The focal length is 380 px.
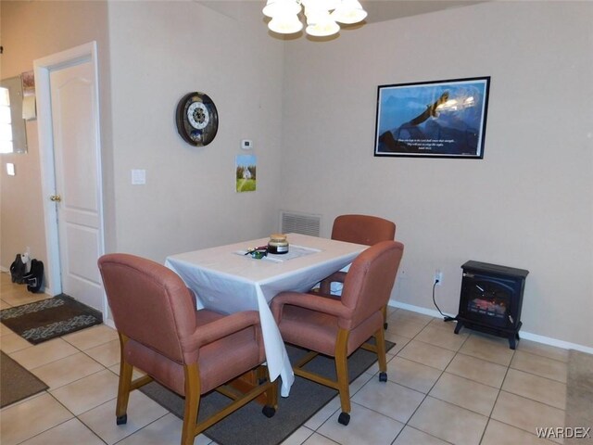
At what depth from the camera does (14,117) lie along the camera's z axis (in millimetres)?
3848

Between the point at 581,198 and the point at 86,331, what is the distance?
156 inches

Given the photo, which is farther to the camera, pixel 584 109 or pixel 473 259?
pixel 473 259

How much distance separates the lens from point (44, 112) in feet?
11.4

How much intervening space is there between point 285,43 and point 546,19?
2491mm

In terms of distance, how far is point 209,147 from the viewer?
356 cm

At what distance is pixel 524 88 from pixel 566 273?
147 centimetres

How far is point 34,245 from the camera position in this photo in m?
3.88

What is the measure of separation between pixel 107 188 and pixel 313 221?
7.01ft

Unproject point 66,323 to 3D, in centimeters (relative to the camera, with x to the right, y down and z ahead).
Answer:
(-193, 84, 316)

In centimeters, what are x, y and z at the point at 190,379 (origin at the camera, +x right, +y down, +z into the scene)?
(-45, 66, 159)

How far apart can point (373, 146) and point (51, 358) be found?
10.5ft

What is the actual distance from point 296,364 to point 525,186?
7.47 ft

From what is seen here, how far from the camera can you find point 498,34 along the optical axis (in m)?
3.02

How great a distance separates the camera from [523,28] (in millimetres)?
2924

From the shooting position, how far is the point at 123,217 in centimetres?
295

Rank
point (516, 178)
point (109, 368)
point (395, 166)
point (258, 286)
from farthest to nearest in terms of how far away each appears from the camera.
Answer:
point (395, 166), point (516, 178), point (109, 368), point (258, 286)

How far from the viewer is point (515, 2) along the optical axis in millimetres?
2924

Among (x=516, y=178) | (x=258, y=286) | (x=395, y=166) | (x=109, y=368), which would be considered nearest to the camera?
(x=258, y=286)

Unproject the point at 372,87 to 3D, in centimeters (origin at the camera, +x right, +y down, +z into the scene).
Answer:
(74, -132, 370)

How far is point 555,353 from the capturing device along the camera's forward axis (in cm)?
291

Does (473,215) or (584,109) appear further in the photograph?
(473,215)

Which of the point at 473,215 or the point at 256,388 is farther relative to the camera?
the point at 473,215
